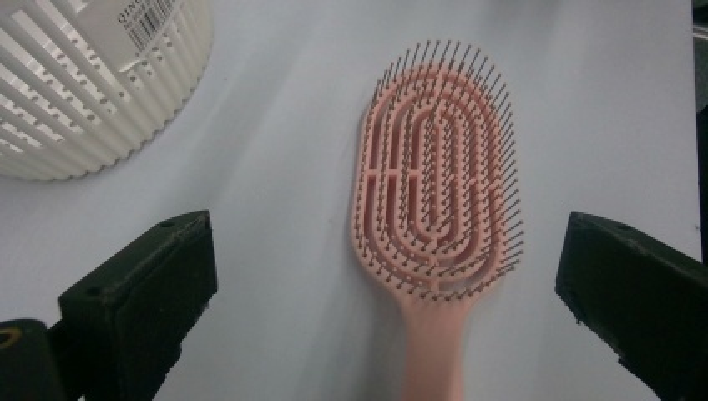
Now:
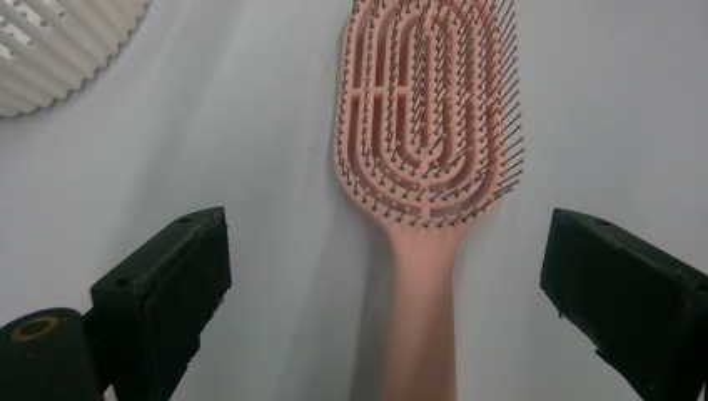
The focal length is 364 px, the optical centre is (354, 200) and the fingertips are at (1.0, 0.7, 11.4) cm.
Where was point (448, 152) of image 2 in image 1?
[455, 231]
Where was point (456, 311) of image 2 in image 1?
[463, 382]
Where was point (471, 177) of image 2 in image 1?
[476, 255]
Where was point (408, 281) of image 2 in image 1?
[418, 349]
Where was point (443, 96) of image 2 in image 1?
[451, 180]
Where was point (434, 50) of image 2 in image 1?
[443, 140]
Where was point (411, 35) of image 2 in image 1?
[422, 126]
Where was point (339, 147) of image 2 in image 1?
[356, 222]
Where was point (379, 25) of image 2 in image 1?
[395, 116]
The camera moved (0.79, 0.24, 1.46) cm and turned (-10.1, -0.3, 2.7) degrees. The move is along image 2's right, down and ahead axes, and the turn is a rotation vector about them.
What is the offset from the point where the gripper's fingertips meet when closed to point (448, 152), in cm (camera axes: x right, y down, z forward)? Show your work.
In image 1: (455, 231)
Lens distortion: small
With the camera's turn undone = (455, 231) rotated by (10.1, 0.3, -2.7) degrees = (457, 162)
Parallax in y = 162 - 152 = 10 px
Pixels from centre = 162 - 200 = -38 px
Depth = (focal length · move down - pixels from centre · move ahead) / parallax = (364 · 0.24 - (-38) · 1.46) / 10 = (87.36 - (-55.48)) / 10 = 142.84 / 10 = 14.3 cm
Right of the camera = (x - centre x) · depth / focal length = (448 - 354) · 14.3 / 364 = 3.7 cm
Down from the camera = (y - centre y) · depth / focal length = (152 - 200) · 14.3 / 364 = -1.9 cm
Offset = (right, down, depth) - fingertips = (3.7, -1.9, 14.3) - (1.0, 0.7, 11.4) = (2.7, -2.6, 2.9) cm
Between the fingers? no
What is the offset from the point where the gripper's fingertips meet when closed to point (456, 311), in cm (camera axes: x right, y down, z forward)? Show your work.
In image 1: (463, 382)
Lens distortion: small
With the camera's turn undone = (463, 382) rotated by (10.1, 0.3, -2.7) degrees = (464, 303)
Parallax in x = 464 - 456 = 8 px, too small to triangulate
Depth ≈ 14.5 cm
Right of the camera = (x - centre x) · depth / focal length = (456 - 354) · 14.5 / 364 = 4.1 cm
Down from the camera = (y - centre y) · depth / focal length = (311 - 200) · 14.5 / 364 = 4.4 cm
Offset = (right, down, depth) - fingertips = (4.1, 4.4, 14.5) - (1.0, 0.7, 11.4) = (3.1, 3.7, 3.1) cm
Between the fingers? no
